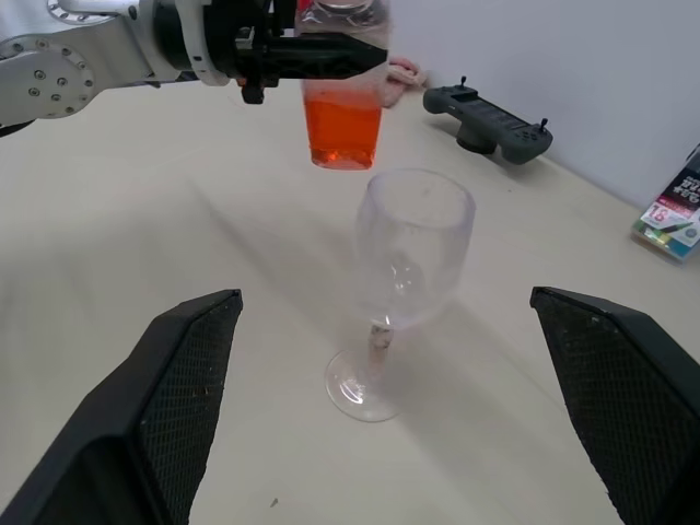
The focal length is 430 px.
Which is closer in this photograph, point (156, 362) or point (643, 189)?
point (156, 362)

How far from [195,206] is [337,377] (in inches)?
10.05

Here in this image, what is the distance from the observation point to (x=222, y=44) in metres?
0.266

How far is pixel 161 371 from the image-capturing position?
65 mm

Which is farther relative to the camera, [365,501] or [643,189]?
[643,189]

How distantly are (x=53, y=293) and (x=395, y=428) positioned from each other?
295mm

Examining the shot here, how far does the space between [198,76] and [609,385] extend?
0.289 meters

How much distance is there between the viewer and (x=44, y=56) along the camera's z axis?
0.848 ft

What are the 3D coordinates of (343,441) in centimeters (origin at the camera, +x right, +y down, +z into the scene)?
(0.0, 12.3, 29.2)

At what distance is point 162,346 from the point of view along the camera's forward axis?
0.231 ft

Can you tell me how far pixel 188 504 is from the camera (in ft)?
0.230

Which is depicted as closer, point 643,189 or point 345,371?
point 345,371

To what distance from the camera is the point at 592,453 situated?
3.09 inches

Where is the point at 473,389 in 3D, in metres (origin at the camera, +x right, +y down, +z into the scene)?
(0.102, 0.102, 0.338)

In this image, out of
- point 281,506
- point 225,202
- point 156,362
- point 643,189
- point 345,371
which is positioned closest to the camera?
point 156,362

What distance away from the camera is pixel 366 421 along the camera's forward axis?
0.305 m

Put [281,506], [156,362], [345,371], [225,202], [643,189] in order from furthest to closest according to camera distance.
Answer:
[643,189] → [225,202] → [345,371] → [281,506] → [156,362]

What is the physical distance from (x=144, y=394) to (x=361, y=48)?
256mm

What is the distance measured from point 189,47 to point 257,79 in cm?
4.4

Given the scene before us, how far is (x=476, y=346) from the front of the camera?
372 mm

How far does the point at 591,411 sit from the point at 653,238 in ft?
1.862

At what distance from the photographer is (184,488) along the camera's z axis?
0.069 meters

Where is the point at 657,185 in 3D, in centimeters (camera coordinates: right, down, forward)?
(43.6, -10.4, 58.9)
